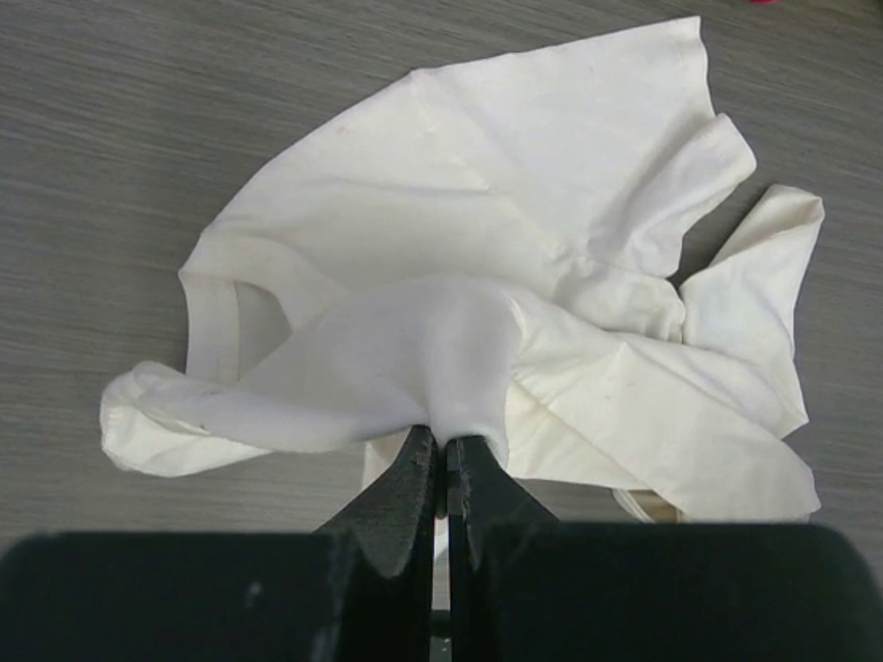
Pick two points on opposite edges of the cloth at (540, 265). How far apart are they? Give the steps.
Physical span ~ 40.7 cm
Opposite edges: (189, 258), (804, 271)
Span in pixels = sqrt((804 - 189)**2 + (271 - 258)**2) = 615 px
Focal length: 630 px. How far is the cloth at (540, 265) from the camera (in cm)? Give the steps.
Distance from the camera = focal length * physical span / span in pixels = 630 * 40.7 / 615 = 41.7 cm
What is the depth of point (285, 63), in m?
0.364
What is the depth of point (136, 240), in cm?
35.6
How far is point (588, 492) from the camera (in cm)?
44.9
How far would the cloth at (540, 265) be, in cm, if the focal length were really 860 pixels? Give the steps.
Distance from the camera = focal length * physical span / span in pixels = 860 * 40.7 / 615 = 56.9 cm
